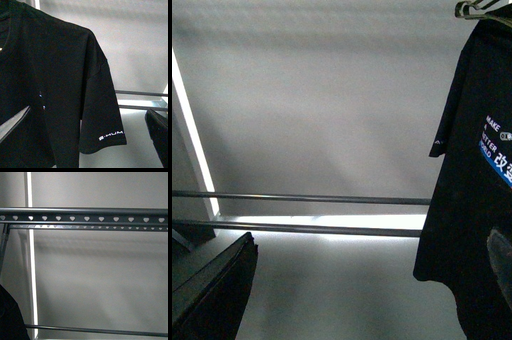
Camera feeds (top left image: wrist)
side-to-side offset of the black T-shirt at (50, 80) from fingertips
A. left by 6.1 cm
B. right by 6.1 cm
A.
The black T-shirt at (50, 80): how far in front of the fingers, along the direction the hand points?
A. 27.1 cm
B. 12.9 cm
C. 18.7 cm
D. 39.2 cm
C.
